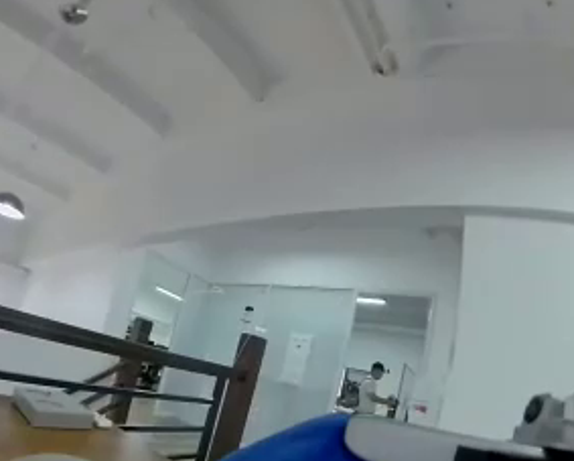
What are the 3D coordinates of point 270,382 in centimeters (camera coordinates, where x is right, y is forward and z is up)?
(-15.0, 367.0, -195.2)

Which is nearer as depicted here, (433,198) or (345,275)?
(433,198)

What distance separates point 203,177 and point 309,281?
196.3cm

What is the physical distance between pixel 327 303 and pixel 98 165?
386.3cm

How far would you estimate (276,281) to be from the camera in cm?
433.0

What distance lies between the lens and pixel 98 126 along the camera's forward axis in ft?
12.202

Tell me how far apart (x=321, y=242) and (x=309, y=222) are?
196.6 cm

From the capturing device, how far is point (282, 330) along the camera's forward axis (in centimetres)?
400.5

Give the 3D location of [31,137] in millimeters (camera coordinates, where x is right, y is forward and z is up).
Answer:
(-3410, 3569, 1616)

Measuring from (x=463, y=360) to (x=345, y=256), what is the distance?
2.661m

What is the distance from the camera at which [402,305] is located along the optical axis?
12.536ft

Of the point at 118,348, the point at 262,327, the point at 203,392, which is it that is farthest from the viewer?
the point at 262,327

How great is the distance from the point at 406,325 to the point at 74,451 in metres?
4.042

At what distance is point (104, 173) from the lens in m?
4.349

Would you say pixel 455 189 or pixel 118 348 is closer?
pixel 118 348

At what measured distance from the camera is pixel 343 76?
2846 millimetres

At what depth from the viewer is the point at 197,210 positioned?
282.2 cm

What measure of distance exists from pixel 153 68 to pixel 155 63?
2.56 inches

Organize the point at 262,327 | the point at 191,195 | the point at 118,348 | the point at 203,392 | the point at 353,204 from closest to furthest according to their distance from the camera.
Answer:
the point at 118,348 < the point at 353,204 < the point at 191,195 < the point at 203,392 < the point at 262,327

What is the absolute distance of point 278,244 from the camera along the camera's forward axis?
4.449 meters

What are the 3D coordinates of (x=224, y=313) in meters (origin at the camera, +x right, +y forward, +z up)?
(-0.939, 4.504, -1.241)

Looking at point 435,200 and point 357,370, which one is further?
point 357,370

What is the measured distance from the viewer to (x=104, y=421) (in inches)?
27.22
